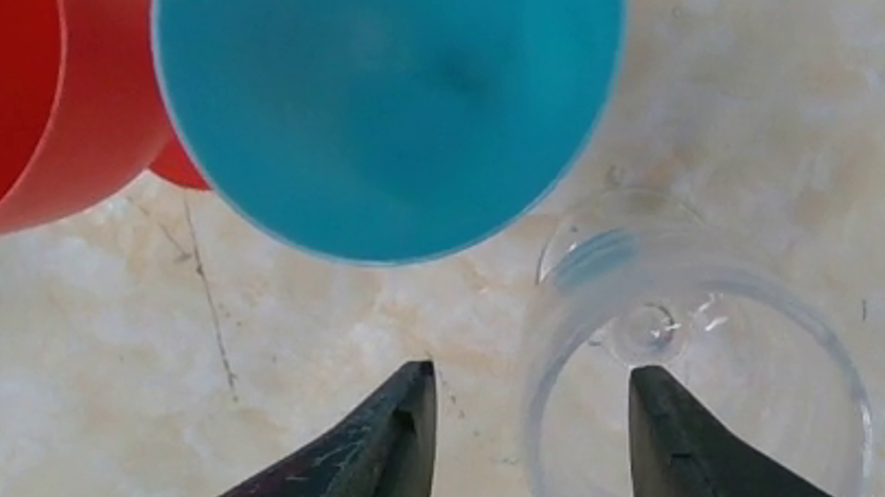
Q1. Is the target, the red cup, left or right of where the fingers are?
[1] right [2] left
A1. 2

Q2. How much approach distance remains between the fingertips and the red cup?
[1] 8.6 cm [2] 5.1 cm
A2. 1

